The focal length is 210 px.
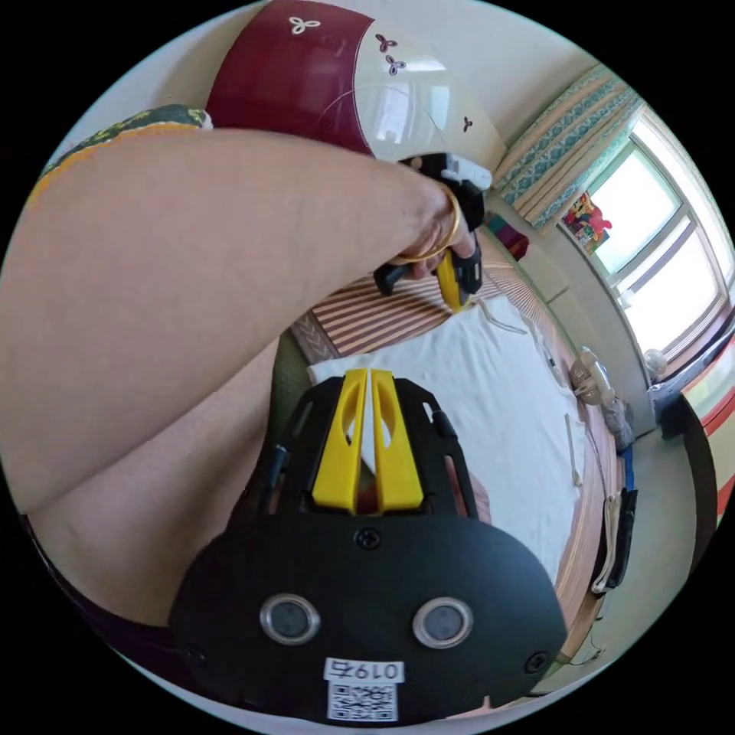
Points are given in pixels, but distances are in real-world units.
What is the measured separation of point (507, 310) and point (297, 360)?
0.800 meters

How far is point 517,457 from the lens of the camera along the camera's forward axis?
40.2 centimetres

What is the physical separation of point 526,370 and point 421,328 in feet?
1.415

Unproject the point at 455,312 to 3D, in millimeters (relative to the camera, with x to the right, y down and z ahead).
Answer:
(216, -147, 502)

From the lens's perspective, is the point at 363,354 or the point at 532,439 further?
the point at 532,439

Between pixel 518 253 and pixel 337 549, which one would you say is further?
pixel 518 253

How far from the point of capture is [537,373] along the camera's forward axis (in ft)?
2.055

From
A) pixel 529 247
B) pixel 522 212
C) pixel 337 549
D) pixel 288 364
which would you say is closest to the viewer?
pixel 337 549

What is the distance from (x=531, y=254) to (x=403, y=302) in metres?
2.425

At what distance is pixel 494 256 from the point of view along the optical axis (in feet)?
4.151

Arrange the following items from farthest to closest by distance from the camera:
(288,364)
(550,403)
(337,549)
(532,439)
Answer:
(550,403) → (532,439) → (288,364) → (337,549)

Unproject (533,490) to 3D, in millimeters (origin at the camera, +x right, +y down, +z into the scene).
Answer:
(403, 291, 385)

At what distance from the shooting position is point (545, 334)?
102.1 centimetres

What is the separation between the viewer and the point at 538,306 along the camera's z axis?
1345 millimetres

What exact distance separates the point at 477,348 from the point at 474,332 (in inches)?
1.90

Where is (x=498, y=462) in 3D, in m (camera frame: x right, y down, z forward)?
(0.268, 0.187, 0.373)

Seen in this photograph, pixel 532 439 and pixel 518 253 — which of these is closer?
pixel 532 439

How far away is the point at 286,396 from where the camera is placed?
0.276m

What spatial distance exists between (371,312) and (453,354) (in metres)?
0.190

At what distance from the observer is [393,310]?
419mm

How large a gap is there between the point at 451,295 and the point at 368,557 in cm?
48.6

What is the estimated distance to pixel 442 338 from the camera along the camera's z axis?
1.417 feet

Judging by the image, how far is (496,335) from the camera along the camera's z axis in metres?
0.558
